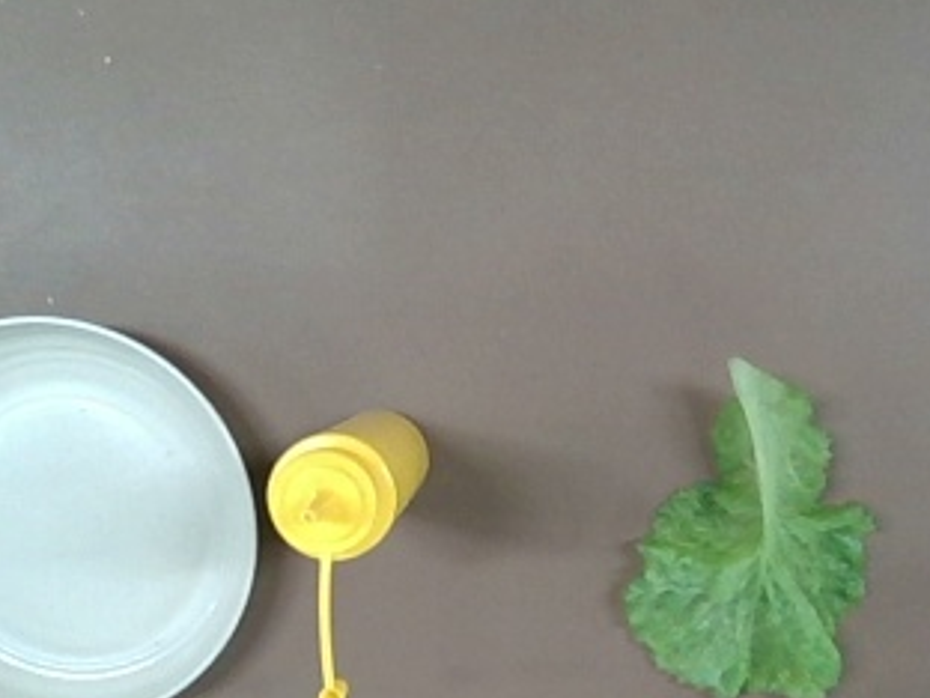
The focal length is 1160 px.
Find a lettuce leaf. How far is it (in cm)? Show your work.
Pixel: (749, 559)
Endpoints: (700, 688), (829, 435)
Span in the image = √((829 − 700)² + (688 − 435)²) = 284 px
Real span ≈ 13.8 cm
Distance from the camera = focal length × real span / span in the image = 1160 × 13.8 / 284 = 56.4 cm
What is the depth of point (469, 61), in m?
0.531
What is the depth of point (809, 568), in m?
0.559
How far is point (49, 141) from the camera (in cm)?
54.0
